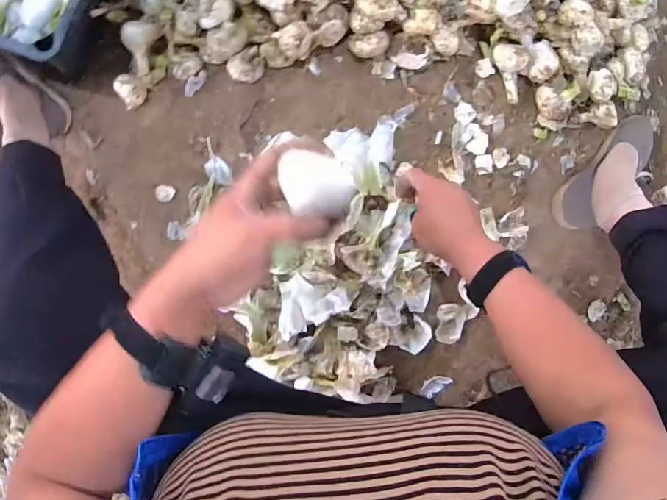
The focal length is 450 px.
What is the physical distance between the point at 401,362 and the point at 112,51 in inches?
25.01

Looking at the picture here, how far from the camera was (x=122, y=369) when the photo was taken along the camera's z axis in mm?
282

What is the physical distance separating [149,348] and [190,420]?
0.325 ft

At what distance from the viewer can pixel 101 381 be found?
27.9 centimetres

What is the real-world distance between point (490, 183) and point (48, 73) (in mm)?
692

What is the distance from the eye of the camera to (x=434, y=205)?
1.394ft

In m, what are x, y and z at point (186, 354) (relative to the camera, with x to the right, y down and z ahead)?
(-0.104, 0.078, 0.310)

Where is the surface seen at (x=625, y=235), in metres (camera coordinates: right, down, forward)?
(0.353, -0.004, 0.463)

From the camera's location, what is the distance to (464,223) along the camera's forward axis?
406 mm

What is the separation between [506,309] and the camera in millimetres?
363

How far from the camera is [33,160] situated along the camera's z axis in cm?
49.2

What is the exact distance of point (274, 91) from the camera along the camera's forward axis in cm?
57.6

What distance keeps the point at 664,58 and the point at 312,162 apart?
69.3 centimetres

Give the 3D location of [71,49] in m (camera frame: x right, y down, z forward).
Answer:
(-0.396, -0.291, 0.547)

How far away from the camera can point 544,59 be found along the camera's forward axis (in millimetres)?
528

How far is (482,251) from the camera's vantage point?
395mm

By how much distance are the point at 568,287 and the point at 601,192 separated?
0.553 ft
